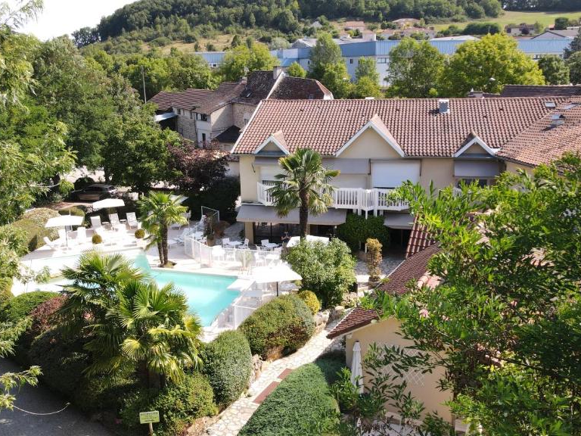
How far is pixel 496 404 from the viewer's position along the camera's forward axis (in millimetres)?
5849

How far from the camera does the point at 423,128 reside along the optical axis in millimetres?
31650

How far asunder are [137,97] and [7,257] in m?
54.2

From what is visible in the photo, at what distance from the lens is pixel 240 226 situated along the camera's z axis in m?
35.6

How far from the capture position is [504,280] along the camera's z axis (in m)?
6.65

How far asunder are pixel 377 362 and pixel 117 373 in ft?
36.1

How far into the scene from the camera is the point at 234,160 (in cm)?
4101

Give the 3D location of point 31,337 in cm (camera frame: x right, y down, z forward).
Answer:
(-887, 410, 1909)

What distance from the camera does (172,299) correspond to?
1489 cm

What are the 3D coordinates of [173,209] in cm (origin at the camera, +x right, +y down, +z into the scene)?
(-561, -42, 2673)

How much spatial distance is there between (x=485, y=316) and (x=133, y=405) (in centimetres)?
1167

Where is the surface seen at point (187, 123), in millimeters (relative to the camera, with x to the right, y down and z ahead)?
(-12070, -11105, 65159)

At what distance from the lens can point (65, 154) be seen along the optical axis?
1322cm

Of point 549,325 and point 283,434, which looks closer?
point 549,325

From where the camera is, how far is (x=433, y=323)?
6562 mm

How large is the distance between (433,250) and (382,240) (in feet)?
39.0

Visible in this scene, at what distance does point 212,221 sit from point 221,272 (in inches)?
305

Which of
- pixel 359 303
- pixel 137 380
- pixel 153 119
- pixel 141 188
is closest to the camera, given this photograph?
pixel 359 303

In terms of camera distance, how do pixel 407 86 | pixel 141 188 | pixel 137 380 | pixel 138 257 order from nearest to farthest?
1. pixel 137 380
2. pixel 138 257
3. pixel 141 188
4. pixel 407 86

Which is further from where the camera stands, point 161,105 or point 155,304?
point 161,105

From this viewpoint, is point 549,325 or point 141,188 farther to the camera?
point 141,188

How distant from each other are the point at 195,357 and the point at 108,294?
9.57 feet

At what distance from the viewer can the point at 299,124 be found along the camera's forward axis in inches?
1302
